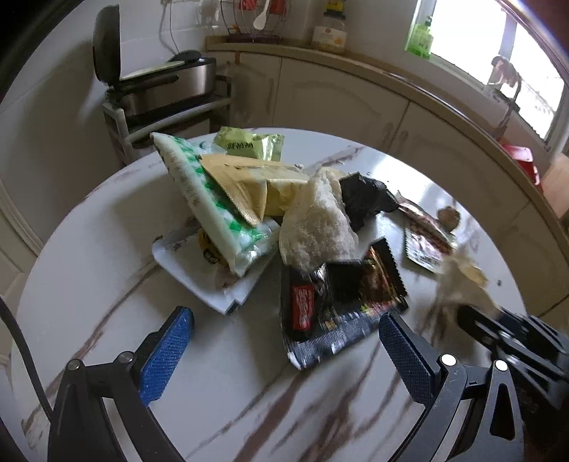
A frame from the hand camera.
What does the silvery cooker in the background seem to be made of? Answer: Its body looks like shiny metal, with dark parts that may be plastic.
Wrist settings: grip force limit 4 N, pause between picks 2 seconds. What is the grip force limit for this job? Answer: 4 N
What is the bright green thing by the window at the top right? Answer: A green bottle
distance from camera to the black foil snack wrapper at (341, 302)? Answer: roughly 14.4 cm
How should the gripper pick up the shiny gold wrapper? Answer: Pinch it gently by a raised edge, since it is thin and may crumple or slip.
